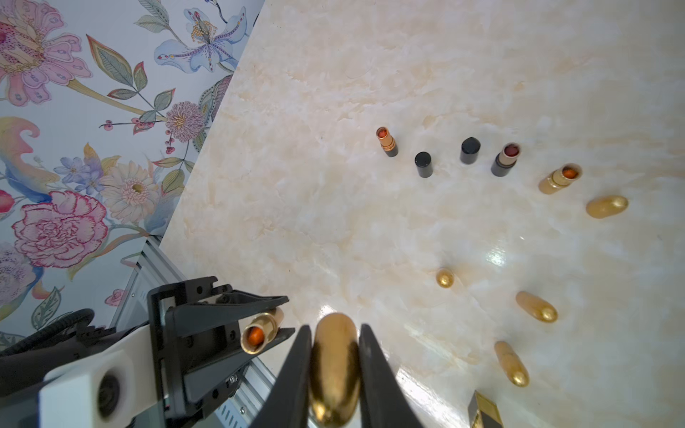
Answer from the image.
1. Check: the cap at (333, 371) nearer than 10 centimeters to camera?
Yep
2. How far is pixel (252, 64) from where the picture was taken? Reply in plain English.
55.1 centimeters, roughly.
3. I'd like the distance from the camera to pixel (337, 99). Reply in plain English.
Somewhere near 43.4 centimeters.
4. Please report the distance between the lens and pixel (394, 336). Reply in plain English.
The depth is 32.7 centimeters.
5. In terms of distance from the camera, does pixel (189, 237) exceed pixel (365, 50)?
Yep
